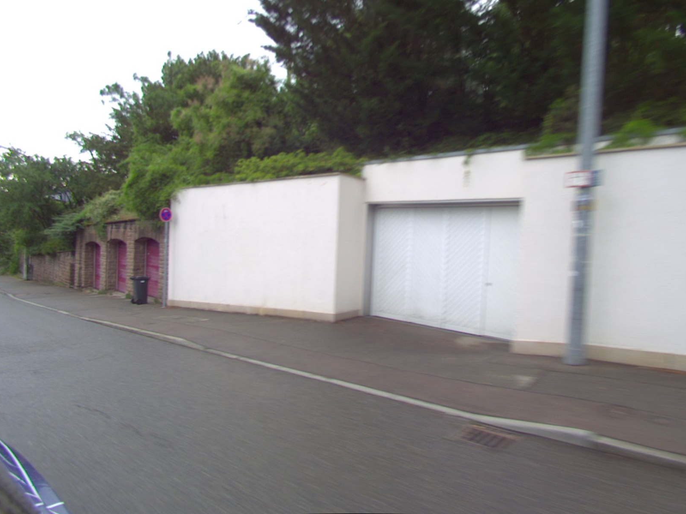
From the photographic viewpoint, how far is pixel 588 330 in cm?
538

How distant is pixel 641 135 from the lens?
5930 millimetres

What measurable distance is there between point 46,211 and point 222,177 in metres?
21.2

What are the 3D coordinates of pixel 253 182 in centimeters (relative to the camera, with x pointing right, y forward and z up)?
(-229, 1113, 187)

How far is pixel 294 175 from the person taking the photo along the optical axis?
411 inches

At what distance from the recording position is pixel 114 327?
33.6 feet

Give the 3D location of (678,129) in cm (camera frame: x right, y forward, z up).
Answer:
(458, 565, 169)

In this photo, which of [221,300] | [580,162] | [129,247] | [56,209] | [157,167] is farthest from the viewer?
[56,209]

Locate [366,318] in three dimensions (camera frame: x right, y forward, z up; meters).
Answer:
(0.53, 9.61, -1.36)

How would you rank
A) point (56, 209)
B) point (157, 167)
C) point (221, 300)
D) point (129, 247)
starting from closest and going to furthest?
point (221, 300) → point (157, 167) → point (129, 247) → point (56, 209)

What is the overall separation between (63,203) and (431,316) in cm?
2937

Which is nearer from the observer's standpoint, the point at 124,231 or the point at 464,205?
the point at 464,205

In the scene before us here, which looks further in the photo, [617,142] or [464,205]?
[464,205]

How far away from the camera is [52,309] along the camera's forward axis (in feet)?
49.3

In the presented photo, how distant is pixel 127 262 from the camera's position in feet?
55.3

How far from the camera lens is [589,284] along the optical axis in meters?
5.42

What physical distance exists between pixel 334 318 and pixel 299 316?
3.35 ft

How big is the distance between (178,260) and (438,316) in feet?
28.1

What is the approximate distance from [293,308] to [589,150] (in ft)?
21.4

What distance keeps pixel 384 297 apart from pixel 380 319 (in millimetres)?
505

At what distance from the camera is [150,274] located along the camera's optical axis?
1642cm

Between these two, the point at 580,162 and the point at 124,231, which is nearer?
the point at 580,162

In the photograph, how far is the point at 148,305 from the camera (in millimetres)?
15183
